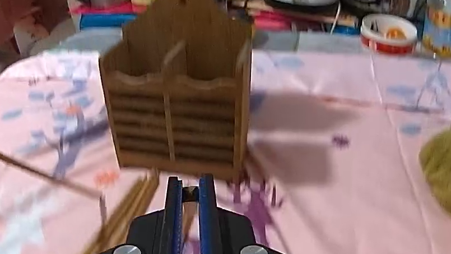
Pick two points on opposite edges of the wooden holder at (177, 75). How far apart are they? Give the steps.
True span: about 14.7 cm
Edges: (101, 77), (249, 83)
Span in the image = sqrt((249 - 101)^2 + (83 - 77)^2) = 148 px
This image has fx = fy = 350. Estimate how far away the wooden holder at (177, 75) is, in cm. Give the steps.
Distance = focal length * true span / span in the image = 350 * 14.7 / 148 = 34.8 cm
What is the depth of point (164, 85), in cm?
32.7
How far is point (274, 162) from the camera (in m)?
0.38
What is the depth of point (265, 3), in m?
0.92
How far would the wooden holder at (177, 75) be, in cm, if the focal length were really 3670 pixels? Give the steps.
Distance = focal length * true span / span in the image = 3670 * 14.7 / 148 = 364.5 cm
